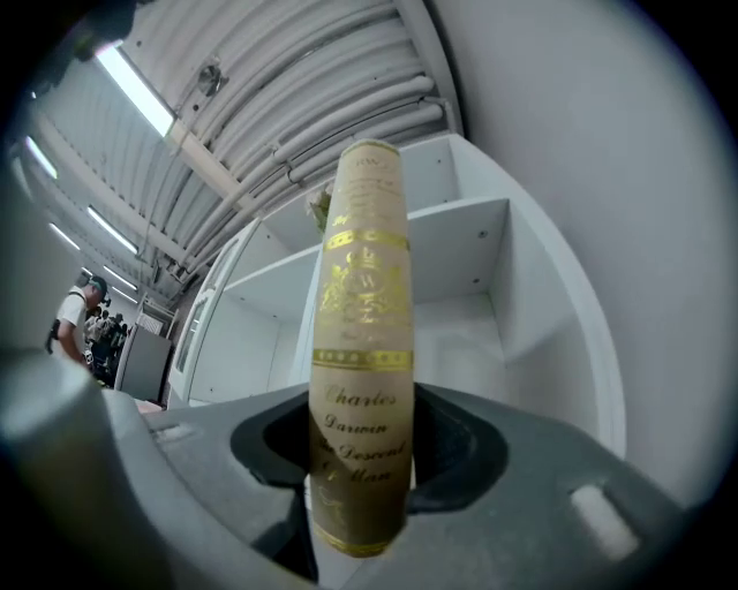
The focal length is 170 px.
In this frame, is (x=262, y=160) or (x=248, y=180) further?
(x=262, y=160)

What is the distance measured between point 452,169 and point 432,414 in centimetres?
57.2

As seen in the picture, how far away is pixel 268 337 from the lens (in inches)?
21.58

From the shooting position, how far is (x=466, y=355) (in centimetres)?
33.2

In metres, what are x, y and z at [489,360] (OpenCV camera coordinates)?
(0.248, 0.141, 0.306)

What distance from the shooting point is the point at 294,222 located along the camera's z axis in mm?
622

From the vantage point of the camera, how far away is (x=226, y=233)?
4.903 ft

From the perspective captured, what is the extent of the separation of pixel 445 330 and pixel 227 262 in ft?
2.304

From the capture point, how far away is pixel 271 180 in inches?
46.47

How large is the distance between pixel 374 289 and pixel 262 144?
194.4 cm

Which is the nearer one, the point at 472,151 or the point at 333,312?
the point at 333,312

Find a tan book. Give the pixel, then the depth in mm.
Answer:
(360,345), 70 mm

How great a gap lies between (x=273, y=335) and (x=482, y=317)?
64.6 cm

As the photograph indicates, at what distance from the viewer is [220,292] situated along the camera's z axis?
0.428 meters

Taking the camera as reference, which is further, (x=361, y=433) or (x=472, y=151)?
(x=472, y=151)

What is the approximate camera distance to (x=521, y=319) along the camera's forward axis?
0.220 meters

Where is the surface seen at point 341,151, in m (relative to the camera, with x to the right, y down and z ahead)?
(-0.174, -0.873, 0.898)

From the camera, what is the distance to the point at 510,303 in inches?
10.13
